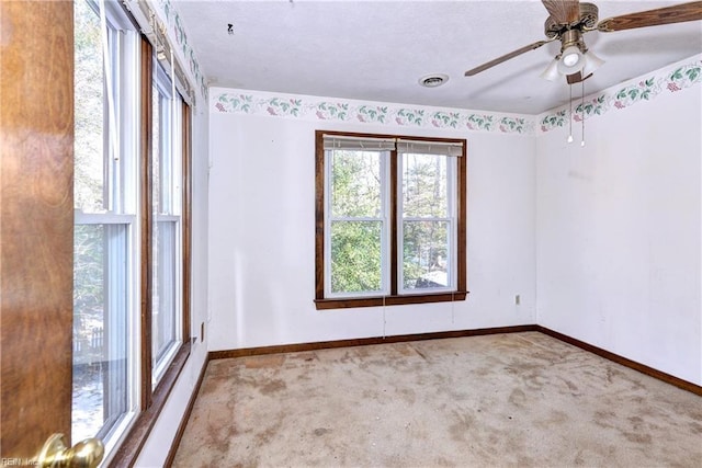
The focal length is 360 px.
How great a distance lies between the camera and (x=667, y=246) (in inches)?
105

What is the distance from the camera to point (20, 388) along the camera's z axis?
1.55ft

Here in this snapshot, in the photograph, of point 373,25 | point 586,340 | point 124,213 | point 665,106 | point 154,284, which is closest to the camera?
point 124,213

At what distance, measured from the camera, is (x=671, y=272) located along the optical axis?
265 cm

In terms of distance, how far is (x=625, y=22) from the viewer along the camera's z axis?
1.54 m

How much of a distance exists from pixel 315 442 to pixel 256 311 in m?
1.49

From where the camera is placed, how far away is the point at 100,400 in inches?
47.0

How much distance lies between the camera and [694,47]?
7.84ft

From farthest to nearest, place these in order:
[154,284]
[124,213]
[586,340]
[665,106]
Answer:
[586,340] > [665,106] > [154,284] > [124,213]

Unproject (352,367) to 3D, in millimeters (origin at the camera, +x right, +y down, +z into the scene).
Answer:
(14, 1106, 2951)

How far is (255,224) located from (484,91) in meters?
2.37

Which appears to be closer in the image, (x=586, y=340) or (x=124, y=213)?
(x=124, y=213)

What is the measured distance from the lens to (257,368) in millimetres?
2926

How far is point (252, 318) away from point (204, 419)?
3.60 feet

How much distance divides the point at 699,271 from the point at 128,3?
3.58 metres

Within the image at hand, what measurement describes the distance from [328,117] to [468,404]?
8.61 feet

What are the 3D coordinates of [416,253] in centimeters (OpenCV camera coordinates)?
(67, 20, 367)

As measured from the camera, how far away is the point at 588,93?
3250 mm

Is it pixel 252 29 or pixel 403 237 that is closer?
pixel 252 29

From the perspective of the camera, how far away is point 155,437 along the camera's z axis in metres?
1.53

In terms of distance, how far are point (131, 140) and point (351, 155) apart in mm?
2292

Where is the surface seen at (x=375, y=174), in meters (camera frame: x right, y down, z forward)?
(0.24, -0.59, 3.53)

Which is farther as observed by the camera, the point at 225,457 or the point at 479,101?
the point at 479,101
